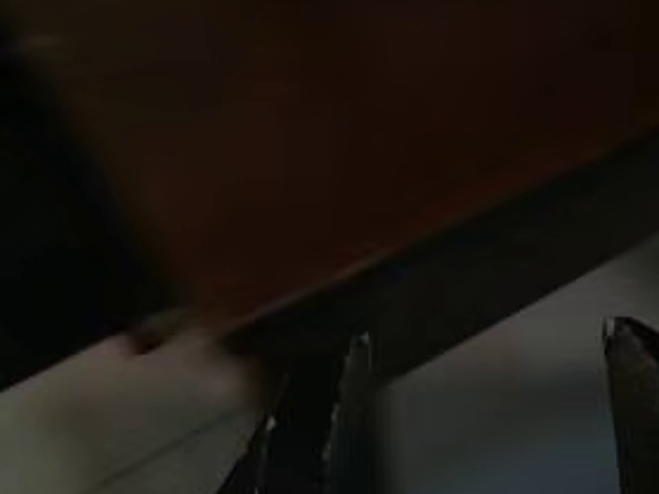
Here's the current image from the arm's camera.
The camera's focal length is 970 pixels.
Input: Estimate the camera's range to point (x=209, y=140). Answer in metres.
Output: 0.291
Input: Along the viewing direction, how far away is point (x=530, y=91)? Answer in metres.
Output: 0.288
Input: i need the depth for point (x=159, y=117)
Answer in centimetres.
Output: 30.3
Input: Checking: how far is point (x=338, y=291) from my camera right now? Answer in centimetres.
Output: 25.1
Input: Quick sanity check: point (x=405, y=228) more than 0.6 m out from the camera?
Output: No.
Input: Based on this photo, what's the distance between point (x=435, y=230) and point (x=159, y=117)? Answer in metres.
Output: 0.101
